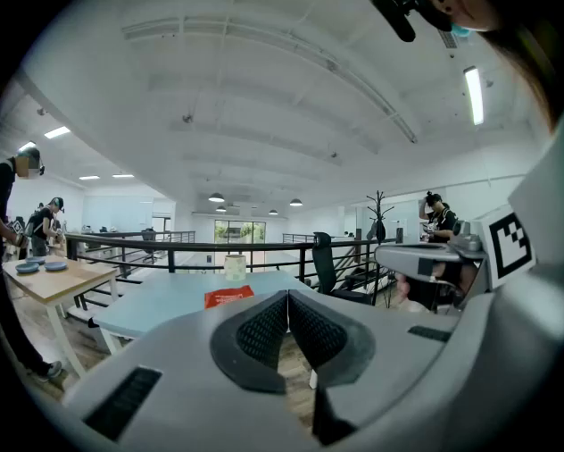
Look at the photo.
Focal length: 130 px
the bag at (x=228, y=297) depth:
0.68 m
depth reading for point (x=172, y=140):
2.78 m
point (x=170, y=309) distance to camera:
0.48 m
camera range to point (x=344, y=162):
4.36 m
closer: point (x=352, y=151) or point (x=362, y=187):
point (x=352, y=151)
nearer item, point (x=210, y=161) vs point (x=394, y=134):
point (x=394, y=134)
